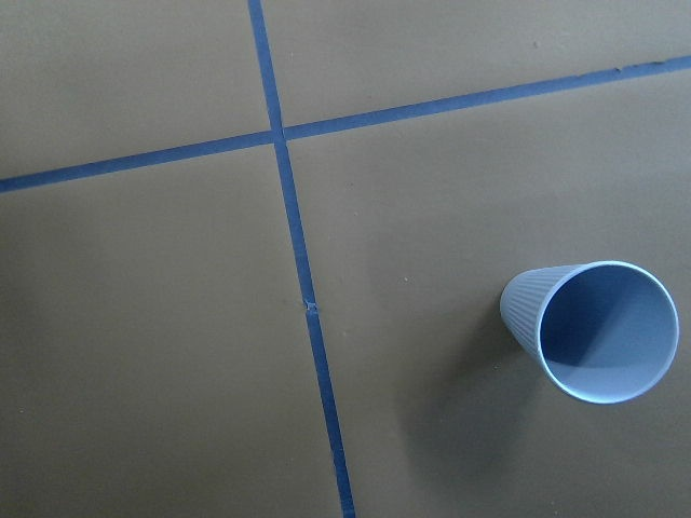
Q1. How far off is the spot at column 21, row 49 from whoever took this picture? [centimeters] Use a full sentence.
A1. The camera is separated from the spot at column 21, row 49 by 37.8 centimeters.

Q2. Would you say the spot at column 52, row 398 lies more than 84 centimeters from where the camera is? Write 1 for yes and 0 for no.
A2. 0

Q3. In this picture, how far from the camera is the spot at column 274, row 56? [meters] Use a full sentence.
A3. Seen from the camera, the spot at column 274, row 56 lies at a depth of 0.381 meters.

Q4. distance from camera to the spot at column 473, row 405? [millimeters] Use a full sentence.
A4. Looking through the camera, the spot at column 473, row 405 is about 393 millimeters away.

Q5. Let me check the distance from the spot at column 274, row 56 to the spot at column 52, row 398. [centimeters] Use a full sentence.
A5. A straight line from the spot at column 274, row 56 to the spot at column 52, row 398 would be 31.5 centimeters long.

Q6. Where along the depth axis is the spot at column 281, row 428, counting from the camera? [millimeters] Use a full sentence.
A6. The range from the camera to the spot at column 281, row 428 is 392 millimeters.

